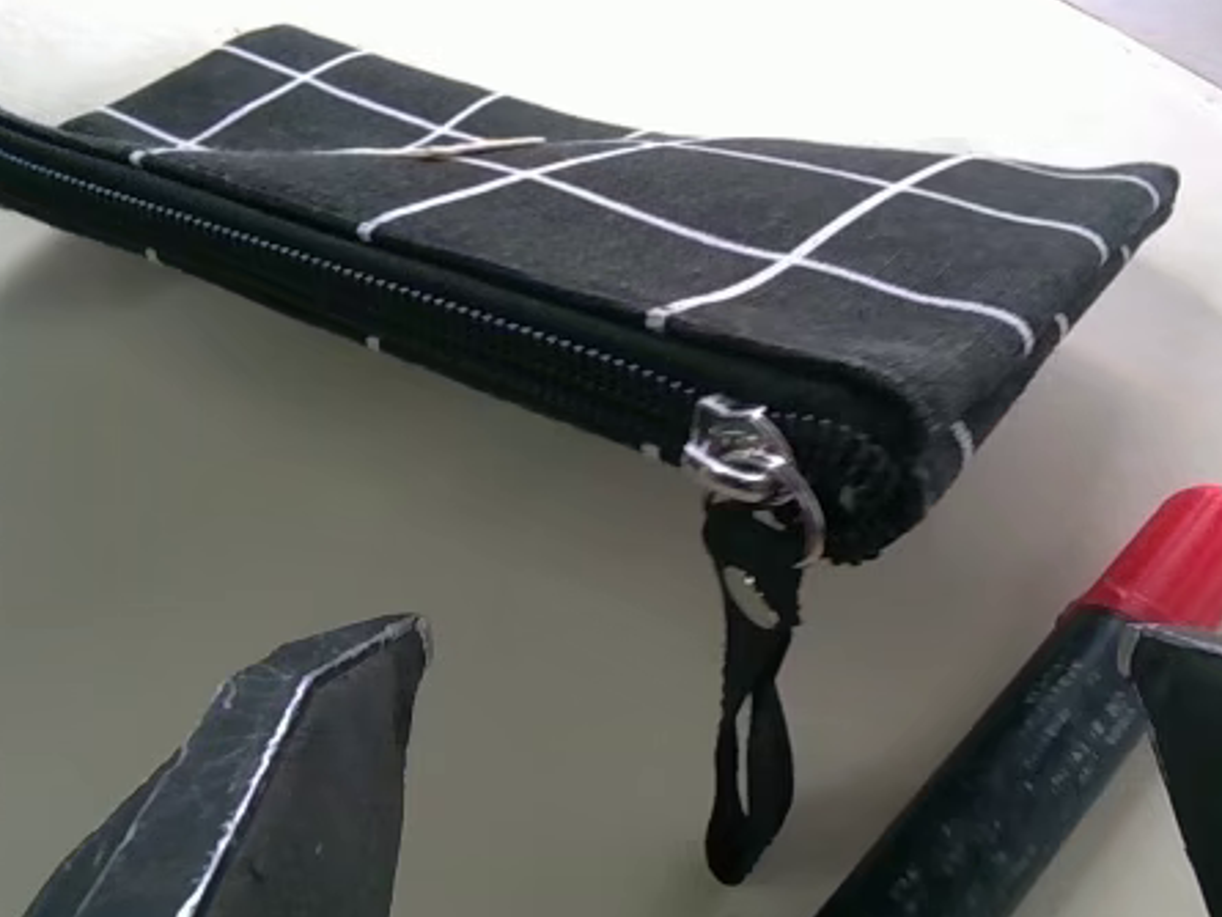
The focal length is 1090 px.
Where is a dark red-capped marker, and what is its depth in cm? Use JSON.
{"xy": [984, 825], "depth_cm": 13.5}
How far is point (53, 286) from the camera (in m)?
0.216
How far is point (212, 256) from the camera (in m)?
0.146
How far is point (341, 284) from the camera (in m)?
0.134
